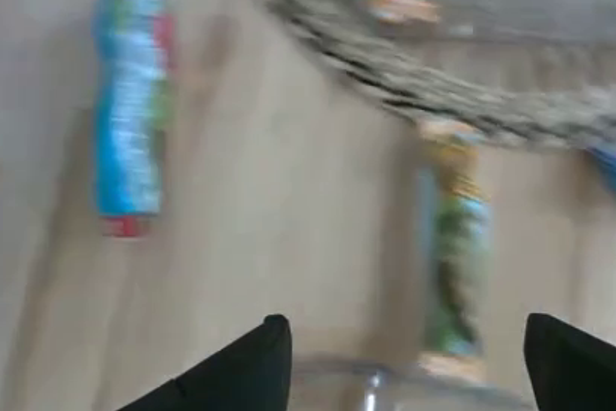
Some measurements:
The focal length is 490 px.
Input: Give the horizontal offset in the image from the fingertips to the tan-green bar at [451, 258].
(A) right by 0.027 metres
(B) left by 0.027 metres
Output: A
Input: Robot self-check: advance 0.2 metres in gripper direction; still short of the tan-green bar at [451, 258]?
(A) No
(B) Yes
Output: A
